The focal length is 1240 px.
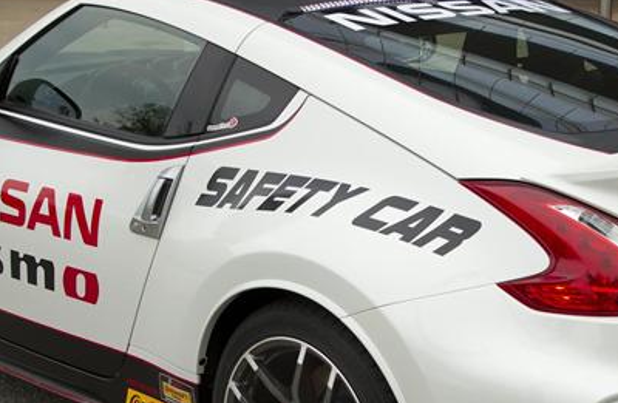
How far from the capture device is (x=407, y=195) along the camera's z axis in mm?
2850

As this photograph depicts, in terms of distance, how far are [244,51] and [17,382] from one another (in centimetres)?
189

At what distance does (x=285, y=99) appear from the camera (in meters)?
3.22

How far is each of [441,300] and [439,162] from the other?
0.35 m

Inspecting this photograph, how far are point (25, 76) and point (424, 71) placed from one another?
1.57m

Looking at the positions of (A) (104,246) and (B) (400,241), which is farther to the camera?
(A) (104,246)

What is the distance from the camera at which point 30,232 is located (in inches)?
149

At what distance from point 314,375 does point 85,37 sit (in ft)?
5.25

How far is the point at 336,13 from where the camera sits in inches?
138

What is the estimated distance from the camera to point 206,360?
3313 mm

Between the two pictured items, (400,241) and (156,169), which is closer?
(400,241)

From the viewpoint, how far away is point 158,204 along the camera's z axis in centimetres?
337

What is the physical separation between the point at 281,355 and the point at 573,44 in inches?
51.5

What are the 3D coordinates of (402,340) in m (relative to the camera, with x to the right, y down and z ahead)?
(0.21, 0.31, 2.71)

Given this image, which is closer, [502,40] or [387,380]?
[387,380]

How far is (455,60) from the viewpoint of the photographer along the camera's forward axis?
3.30 m

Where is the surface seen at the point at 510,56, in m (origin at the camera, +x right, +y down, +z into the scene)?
(0.55, -0.40, 3.40)

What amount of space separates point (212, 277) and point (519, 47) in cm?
109

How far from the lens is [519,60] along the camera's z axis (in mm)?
3374

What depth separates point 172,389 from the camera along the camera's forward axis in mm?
3409

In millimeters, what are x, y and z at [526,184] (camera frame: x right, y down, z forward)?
(479, -38, 2714)
